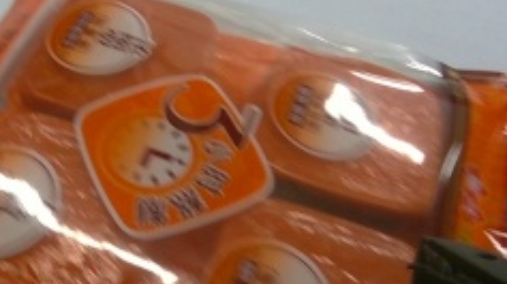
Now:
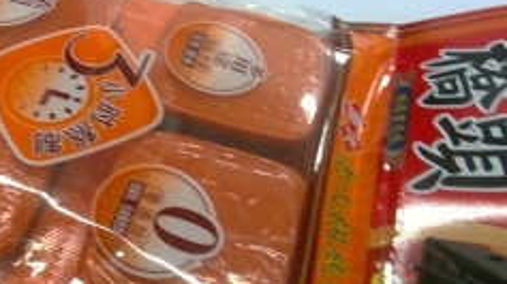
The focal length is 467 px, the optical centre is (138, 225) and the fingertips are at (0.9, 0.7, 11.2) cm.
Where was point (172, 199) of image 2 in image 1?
[287, 281]
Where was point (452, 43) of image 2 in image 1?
out of view
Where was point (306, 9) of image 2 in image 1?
[411, 54]
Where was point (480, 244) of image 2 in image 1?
out of view
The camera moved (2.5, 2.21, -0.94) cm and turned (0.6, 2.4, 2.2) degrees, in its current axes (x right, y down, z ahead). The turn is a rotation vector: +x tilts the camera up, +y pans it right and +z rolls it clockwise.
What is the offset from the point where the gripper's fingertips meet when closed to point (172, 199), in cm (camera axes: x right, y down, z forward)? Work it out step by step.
Same point in image 1: (287, 281)
Lens distortion: small
Corrected for the turn = (287, 281) rotated by (-0.6, -2.4, -2.2) degrees = (268, 280)
Parallax in x = 268 − 172 = 96 px
Pixels from centre = 268 − 138 = 130 px
Depth = (focal length × move right − pixels from centre × move ahead) / parallax = (467 × 2.5 − 130 × (-0.94)) / 96 = (1167.5 − (-122.2)) / 96 = 1289.7 / 96 = 13.4 cm
Right of the camera = (x − centre x) × depth / focal length = (172 − 138) × 13.4 / 467 = 1.0 cm
Down from the camera = (y − centre y) × depth / focal length = (199 − 225) × 13.4 / 467 = -0.7 cm
Offset = (right, down, depth) − fingertips = (1.0, -0.7, 13.4) − (0.9, 0.7, 11.2) = (0.1, -1.4, 2.2) cm
Between the fingers? no
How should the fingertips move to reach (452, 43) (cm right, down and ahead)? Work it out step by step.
Same point in image 1: out of view, so can't triangulate
Depth ≈ 16.9 cm
Right of the camera ≈ 11.5 cm
Down from the camera ≈ -6.7 cm
Offset = (right, down, depth) − fingertips = (11.5, -6.7, 16.9) − (0.9, 0.7, 11.2) = (10.6, -7.4, 5.7) cm
Between the fingers? no
